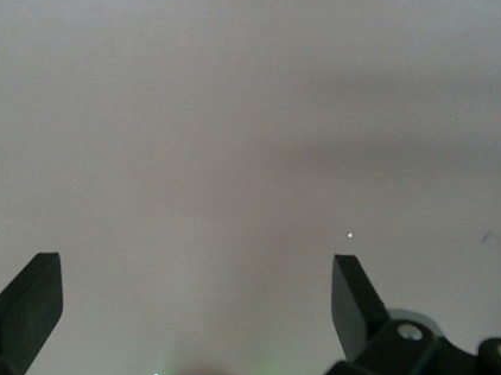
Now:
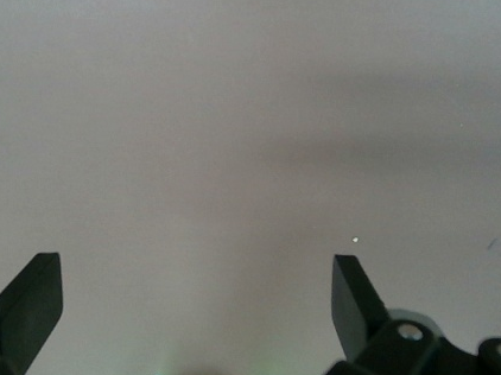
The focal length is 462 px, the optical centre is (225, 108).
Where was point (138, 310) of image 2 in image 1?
[136, 309]
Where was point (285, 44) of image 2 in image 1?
[275, 42]
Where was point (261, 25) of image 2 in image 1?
[251, 24]
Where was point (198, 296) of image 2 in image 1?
[195, 294]
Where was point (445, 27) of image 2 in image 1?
[433, 22]
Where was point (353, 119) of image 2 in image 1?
[344, 115]
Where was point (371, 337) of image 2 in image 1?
on the gripper
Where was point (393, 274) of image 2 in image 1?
[389, 269]
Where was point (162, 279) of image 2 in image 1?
[158, 278]
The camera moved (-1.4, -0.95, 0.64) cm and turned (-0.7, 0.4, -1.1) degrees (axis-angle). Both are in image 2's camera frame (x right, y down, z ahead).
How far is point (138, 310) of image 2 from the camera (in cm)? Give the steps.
In image 1: (136, 309)
Lens distortion: small
Corrected for the turn = (136, 309) rotated by (0.7, -0.4, 1.1) degrees = (129, 301)
Shift in x = 129 - 138 = -9 px, too small to triangulate
Depth by eye: about 65.3 cm
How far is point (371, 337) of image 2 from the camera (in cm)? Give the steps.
In image 1: it moves with the camera, so can't triangulate
Depth by eye: about 11.3 cm
